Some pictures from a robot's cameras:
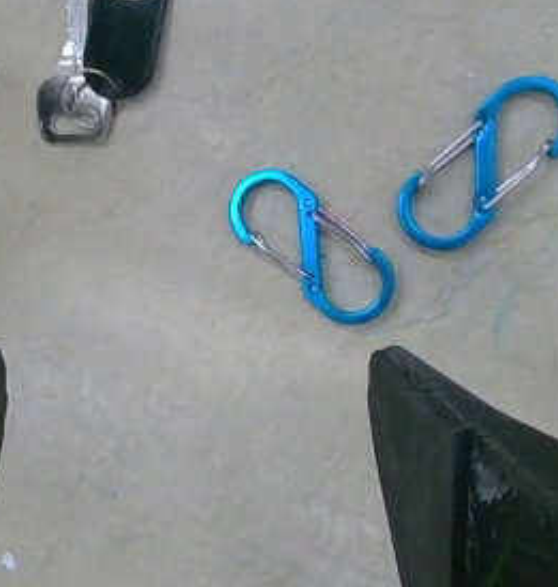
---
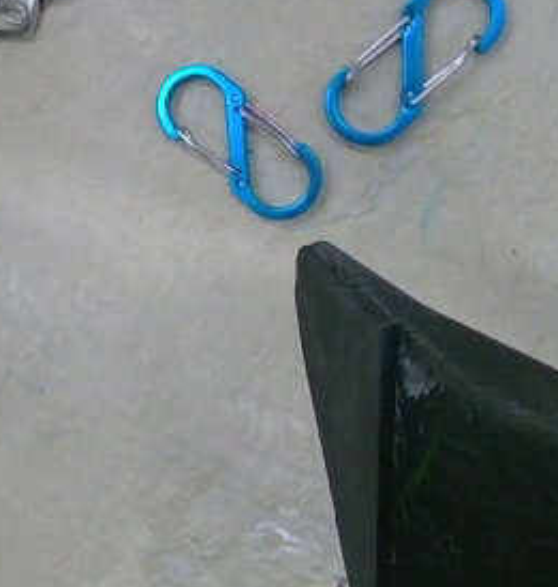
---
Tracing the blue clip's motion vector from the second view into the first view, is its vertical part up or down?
down
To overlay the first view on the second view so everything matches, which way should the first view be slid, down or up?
up
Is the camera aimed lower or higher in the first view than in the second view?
higher
